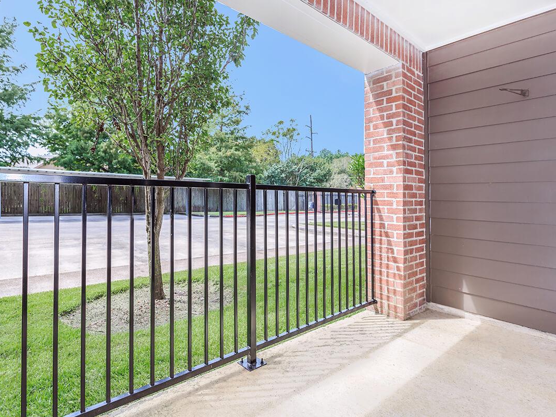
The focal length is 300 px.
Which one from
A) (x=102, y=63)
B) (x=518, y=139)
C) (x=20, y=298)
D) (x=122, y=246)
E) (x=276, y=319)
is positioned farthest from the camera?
(x=122, y=246)

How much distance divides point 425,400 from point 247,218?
1206 millimetres

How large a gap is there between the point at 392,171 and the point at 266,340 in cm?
153

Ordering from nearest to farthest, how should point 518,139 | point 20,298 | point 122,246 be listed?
point 518,139, point 20,298, point 122,246

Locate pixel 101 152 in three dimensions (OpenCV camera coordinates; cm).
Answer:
(-515, -162, 898)

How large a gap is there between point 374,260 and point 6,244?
6.58m

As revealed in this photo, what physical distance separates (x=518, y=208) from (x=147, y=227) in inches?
117

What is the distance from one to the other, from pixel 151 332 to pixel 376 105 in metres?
2.22

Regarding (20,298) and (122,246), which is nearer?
(20,298)

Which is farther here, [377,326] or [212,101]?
[212,101]

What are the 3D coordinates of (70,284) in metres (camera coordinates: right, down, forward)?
(-2.40, 0.88, 3.57)

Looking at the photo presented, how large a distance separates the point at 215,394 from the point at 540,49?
285cm

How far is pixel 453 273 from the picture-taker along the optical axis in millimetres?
2418

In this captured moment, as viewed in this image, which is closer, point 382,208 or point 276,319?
point 276,319

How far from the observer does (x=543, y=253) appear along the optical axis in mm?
1985

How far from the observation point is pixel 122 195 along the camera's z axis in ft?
24.0

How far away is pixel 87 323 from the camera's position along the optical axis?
7.77 ft

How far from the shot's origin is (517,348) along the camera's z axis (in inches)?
72.3

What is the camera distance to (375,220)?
95.3 inches

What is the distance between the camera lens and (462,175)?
234 centimetres

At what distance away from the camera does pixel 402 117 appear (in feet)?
7.48

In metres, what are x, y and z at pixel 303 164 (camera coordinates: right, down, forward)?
(1.01, -1.70, 11.82)

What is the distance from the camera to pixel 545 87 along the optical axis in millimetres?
1957
